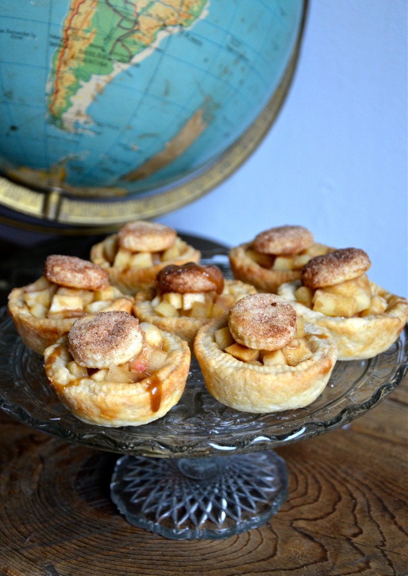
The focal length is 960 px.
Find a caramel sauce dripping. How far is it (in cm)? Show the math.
Position in the image: (154, 391)
Edges: (153, 374), (156, 411)
Size in the image = sqrt((156 - 153)^2 + (411 - 374)^2) = 37 px
Real size ≈ 2.0 cm
Distance from the camera = focal length * real size / size in the image = 960 * 2.0 / 37 = 51.9 cm
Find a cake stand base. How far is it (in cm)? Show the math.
Position in the image: (200, 494)
Edges: (112, 497), (286, 490)
Size in the image = sqrt((286 - 112)^2 + (497 - 490)^2) = 174 px
Real size ≈ 10.6 cm
Distance from the camera = focal length * real size / size in the image = 960 * 10.6 / 174 = 58.5 cm
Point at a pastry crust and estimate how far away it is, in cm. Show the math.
Position in the image: (120, 393)
Edges: (54, 390), (185, 385)
Size in the image = sqrt((185 - 54)^2 + (390 - 385)^2) = 131 px
Real size ≈ 7.0 cm
Distance from the camera = focal length * real size / size in the image = 960 * 7.0 / 131 = 51.3 cm
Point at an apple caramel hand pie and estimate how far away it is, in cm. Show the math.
Position in the image: (118, 369)
Edges: (45, 364), (187, 374)
Size in the image = sqrt((187 - 45)^2 + (374 - 364)^2) = 142 px
Real size ≈ 7.8 cm
Distance from the camera = focal length * real size / size in the image = 960 * 7.8 / 142 = 52.7 cm
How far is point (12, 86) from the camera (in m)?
0.645
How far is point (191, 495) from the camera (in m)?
0.581
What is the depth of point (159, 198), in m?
0.831
